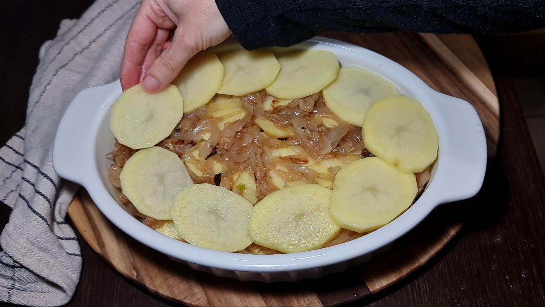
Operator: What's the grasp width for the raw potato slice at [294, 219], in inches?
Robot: 2.5 in
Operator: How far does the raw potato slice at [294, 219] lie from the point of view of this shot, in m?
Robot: 0.525 m
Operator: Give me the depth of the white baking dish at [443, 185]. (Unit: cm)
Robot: 51.3 cm
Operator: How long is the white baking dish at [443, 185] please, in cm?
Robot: 33.1 cm
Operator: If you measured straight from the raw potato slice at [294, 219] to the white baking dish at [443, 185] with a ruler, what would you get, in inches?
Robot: 4.6 in
